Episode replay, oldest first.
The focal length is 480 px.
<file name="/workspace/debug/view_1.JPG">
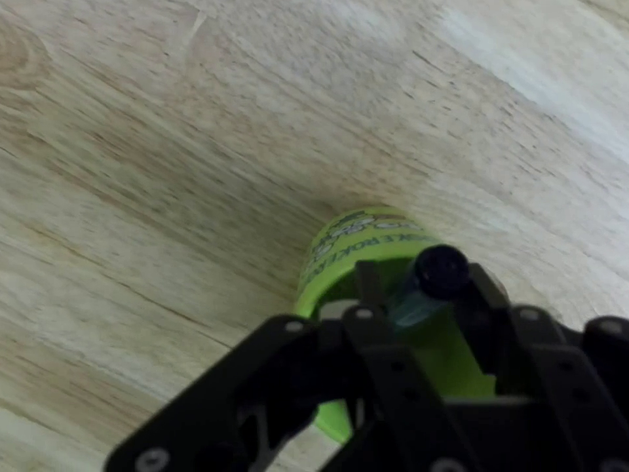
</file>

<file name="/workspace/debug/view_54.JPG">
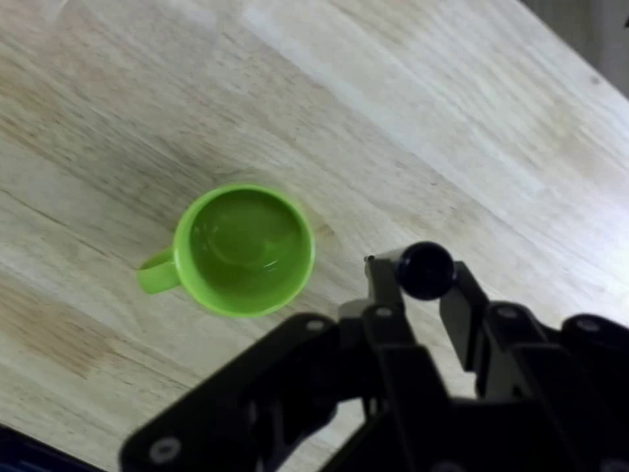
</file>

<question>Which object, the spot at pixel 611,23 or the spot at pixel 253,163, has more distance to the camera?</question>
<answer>The spot at pixel 611,23.</answer>
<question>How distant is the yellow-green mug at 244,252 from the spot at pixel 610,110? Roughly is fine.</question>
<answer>~33 centimetres.</answer>
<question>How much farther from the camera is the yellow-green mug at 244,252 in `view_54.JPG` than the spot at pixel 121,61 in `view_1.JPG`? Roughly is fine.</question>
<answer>15 centimetres.</answer>
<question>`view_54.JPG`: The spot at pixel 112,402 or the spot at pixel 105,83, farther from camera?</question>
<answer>The spot at pixel 112,402.</answer>
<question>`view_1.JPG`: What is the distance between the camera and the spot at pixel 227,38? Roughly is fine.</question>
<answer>~24 centimetres.</answer>
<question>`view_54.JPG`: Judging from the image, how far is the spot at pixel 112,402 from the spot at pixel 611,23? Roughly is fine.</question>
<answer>~122 centimetres.</answer>
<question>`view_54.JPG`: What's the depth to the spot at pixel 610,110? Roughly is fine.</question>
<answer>~39 centimetres.</answer>
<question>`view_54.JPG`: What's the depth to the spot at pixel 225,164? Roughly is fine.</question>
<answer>~38 centimetres.</answer>
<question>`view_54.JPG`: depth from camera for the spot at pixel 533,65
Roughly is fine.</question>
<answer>~38 centimetres.</answer>
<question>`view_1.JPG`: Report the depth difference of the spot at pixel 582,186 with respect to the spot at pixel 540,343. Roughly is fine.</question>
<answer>~15 centimetres.</answer>
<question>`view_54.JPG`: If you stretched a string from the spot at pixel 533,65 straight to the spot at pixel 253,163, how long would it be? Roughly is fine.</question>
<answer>~24 centimetres.</answer>
